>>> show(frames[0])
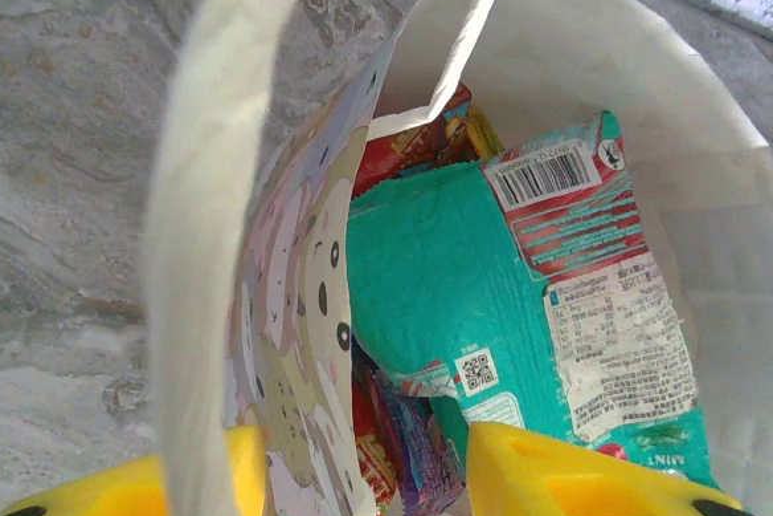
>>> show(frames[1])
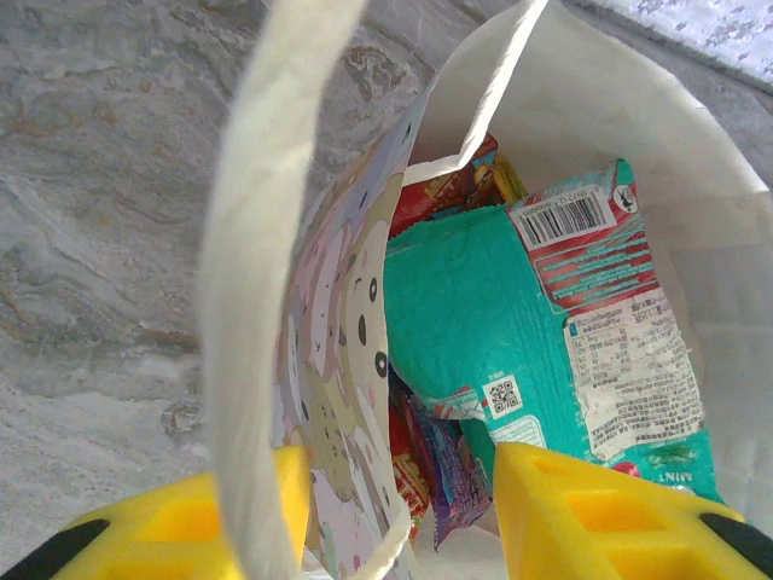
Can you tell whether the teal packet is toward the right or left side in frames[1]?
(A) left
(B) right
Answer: B
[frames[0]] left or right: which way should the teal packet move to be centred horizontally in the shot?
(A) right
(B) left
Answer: B
